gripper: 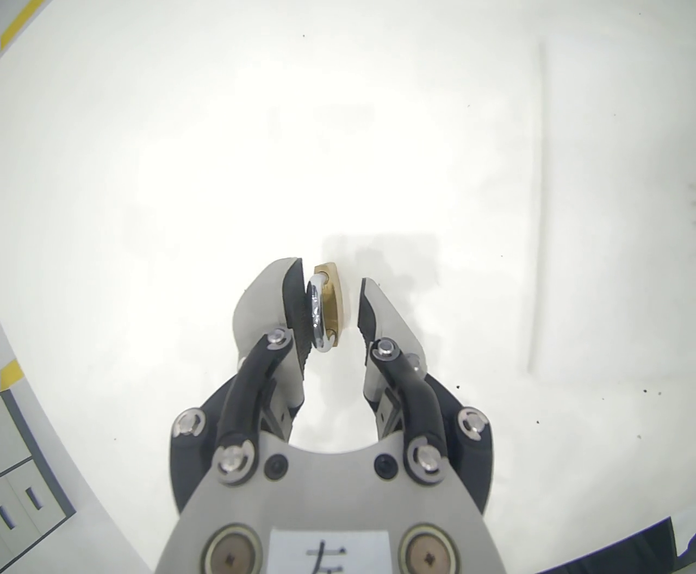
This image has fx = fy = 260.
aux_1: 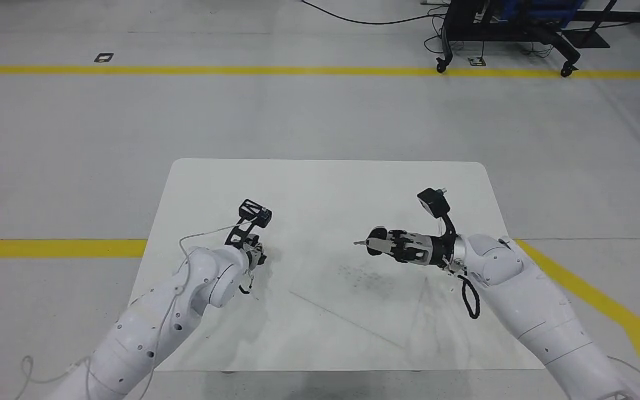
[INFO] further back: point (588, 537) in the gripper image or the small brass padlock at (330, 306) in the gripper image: point (588, 537) in the gripper image
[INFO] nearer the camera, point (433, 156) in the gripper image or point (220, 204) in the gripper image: point (433, 156) in the gripper image
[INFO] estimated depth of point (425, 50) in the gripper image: 15 cm
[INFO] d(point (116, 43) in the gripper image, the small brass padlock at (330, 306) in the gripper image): 26 cm
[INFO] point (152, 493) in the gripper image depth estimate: 23 cm
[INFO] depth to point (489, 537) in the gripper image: 5 cm
